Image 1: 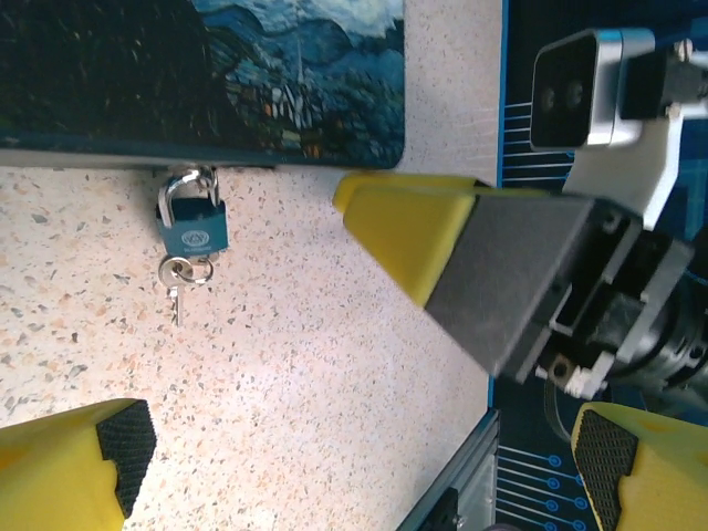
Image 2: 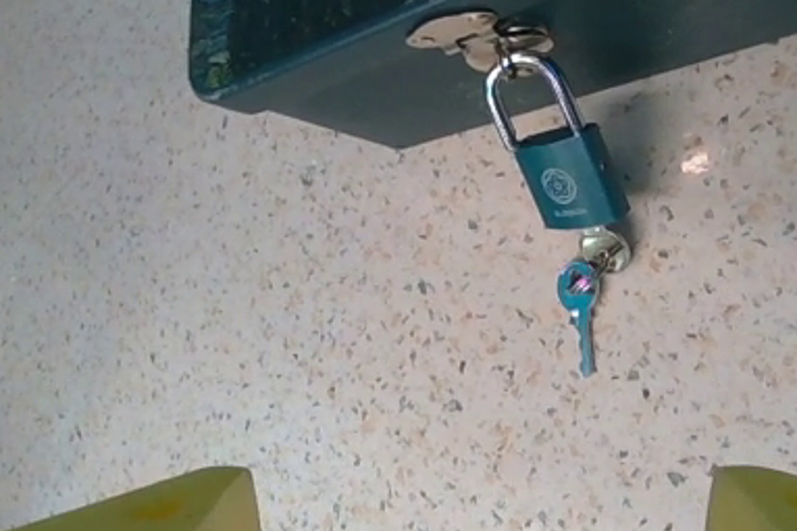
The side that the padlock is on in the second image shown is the right.
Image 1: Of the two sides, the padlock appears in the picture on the left.
